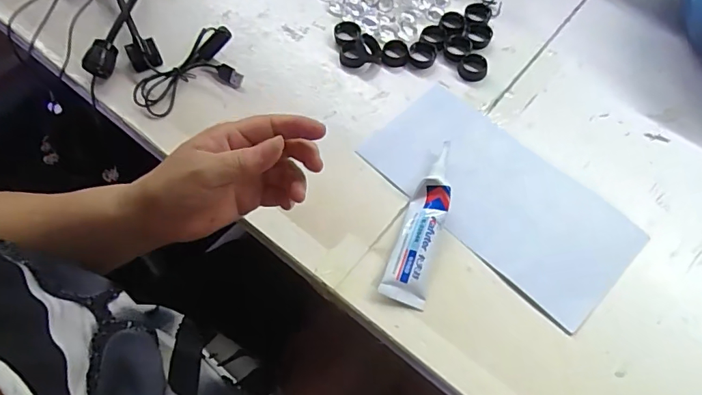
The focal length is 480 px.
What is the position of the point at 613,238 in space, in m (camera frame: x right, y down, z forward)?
(0.220, 0.035, 0.400)

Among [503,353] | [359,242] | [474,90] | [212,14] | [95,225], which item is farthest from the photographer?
[212,14]

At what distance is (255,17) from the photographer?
1.748 ft

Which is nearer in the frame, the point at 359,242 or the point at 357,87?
the point at 359,242

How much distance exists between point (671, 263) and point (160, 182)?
0.400 m

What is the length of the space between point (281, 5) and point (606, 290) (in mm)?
435

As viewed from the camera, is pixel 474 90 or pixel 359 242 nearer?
pixel 359 242

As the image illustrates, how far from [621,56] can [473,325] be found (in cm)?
33.7

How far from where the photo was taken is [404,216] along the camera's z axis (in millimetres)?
411

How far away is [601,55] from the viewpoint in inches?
19.74

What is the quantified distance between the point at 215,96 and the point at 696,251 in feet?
1.494

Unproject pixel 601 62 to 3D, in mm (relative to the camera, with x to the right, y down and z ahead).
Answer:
(261, -141, 498)

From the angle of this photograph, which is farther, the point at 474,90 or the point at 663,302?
the point at 474,90

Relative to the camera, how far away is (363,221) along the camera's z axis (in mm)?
414

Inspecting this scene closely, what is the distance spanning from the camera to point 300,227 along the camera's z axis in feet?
1.353

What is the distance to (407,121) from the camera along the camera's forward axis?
45.9cm

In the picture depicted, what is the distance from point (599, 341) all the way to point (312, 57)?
0.373m

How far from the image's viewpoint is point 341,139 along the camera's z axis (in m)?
0.460

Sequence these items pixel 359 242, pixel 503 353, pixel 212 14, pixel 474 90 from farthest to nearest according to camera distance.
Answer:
pixel 212 14 → pixel 474 90 → pixel 359 242 → pixel 503 353

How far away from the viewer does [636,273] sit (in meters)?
0.387

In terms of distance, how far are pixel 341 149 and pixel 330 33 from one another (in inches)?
5.91

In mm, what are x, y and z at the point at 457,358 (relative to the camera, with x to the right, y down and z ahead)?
(80, 121, 360)

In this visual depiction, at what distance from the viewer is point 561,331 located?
36.7 cm
